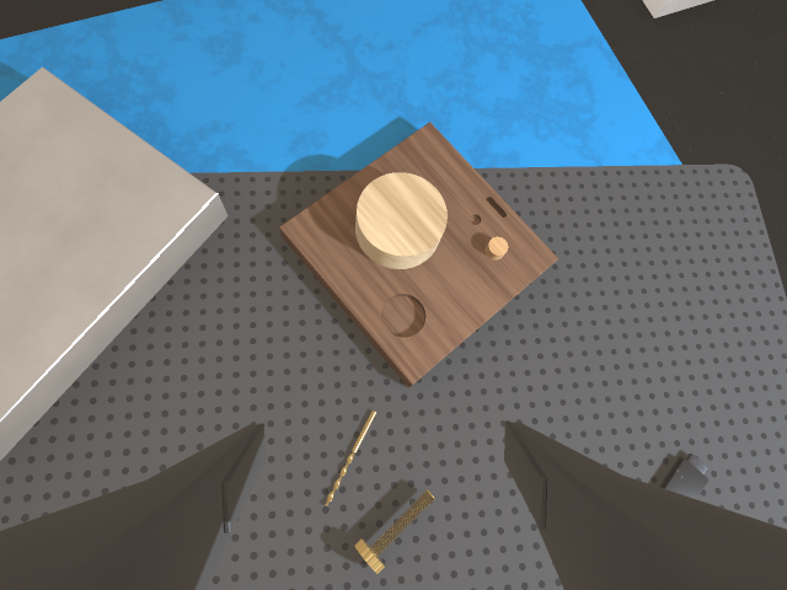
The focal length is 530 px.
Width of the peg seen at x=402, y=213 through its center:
0.055 m
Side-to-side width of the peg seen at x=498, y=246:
0.013 m
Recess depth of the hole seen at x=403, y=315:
0.005 m
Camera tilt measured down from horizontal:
72 deg
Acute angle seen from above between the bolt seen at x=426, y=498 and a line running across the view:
42 deg
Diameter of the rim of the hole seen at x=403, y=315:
0.027 m
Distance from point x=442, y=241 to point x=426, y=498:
0.155 m
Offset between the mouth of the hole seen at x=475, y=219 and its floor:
0.003 m
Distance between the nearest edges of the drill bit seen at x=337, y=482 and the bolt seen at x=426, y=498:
0.026 m
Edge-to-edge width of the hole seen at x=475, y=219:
0.008 m
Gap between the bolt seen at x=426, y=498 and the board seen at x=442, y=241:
0.059 m
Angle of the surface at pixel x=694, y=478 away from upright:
89 deg
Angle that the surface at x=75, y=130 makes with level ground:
0 deg
